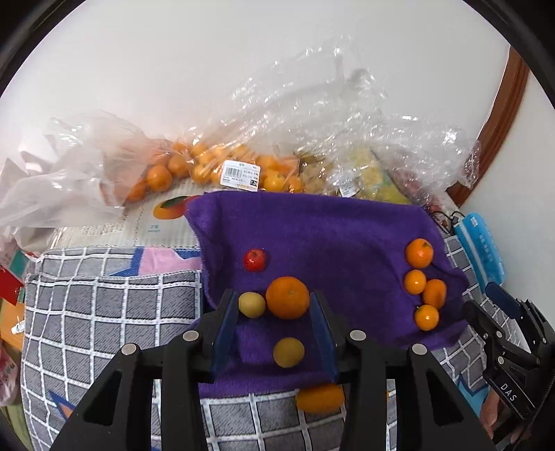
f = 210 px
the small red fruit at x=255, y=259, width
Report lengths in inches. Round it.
1 inch.
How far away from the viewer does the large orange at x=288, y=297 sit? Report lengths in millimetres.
185 millimetres.
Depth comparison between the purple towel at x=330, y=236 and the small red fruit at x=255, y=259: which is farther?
The purple towel.
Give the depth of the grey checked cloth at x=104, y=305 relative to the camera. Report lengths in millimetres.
169 millimetres.
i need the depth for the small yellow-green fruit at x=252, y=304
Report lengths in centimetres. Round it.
19 centimetres.
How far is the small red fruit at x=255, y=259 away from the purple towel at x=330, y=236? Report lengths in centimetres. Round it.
11 centimetres.
